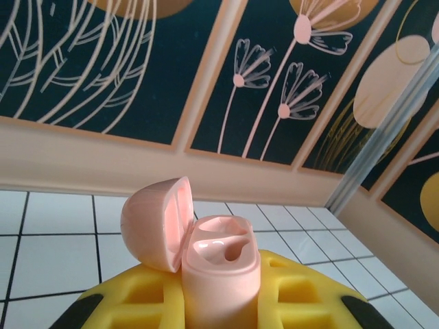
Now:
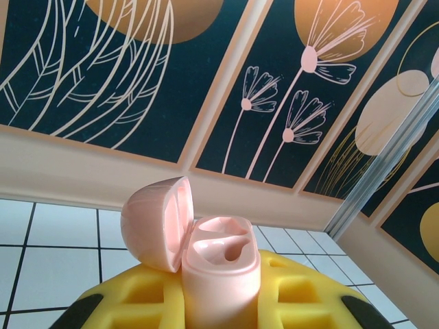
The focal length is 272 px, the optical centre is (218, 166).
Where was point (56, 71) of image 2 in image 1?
[36, 54]
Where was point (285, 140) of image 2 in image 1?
[280, 116]
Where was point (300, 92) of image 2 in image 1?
[294, 65]
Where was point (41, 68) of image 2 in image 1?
[19, 51]
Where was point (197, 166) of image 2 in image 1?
[191, 147]
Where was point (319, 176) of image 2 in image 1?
[317, 152]
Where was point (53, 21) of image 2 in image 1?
[26, 0]
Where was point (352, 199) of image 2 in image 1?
[351, 173]
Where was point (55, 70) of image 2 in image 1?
[34, 53]
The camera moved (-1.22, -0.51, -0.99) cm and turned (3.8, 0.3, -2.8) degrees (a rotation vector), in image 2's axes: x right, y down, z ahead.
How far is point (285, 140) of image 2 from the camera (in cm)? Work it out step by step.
Match in image 1: (280, 116)
Lens distortion: small
Corrected for the turn = (280, 116) rotated by (-3.8, -0.3, 2.8) degrees = (280, 137)
Disparity in x = 280 - 285 = -5 px, too small to triangulate
Depth: about 64.8 cm
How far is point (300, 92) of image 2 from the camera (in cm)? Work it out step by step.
Match in image 1: (294, 65)
Lens distortion: small
Corrected for the turn = (294, 65) rotated by (-3.8, -0.3, 2.8) degrees = (295, 89)
Disparity in x = 295 - 300 = -5 px, too small to triangulate
Depth: about 59.2 cm
